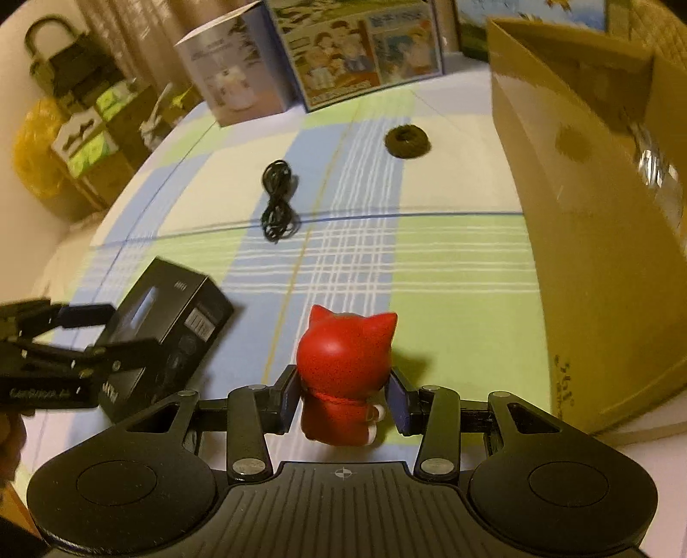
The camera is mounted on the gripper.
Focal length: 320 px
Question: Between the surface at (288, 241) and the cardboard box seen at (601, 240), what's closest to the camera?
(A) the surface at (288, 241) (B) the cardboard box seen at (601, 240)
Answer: B

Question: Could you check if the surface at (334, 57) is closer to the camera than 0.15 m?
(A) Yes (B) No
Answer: B

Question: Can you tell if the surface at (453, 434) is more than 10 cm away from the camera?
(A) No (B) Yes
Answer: A

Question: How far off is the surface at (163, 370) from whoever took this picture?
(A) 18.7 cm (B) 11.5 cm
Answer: A

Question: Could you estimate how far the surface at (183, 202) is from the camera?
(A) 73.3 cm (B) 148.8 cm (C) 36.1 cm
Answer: C

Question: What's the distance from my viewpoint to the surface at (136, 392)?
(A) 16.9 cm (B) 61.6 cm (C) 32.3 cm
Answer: A

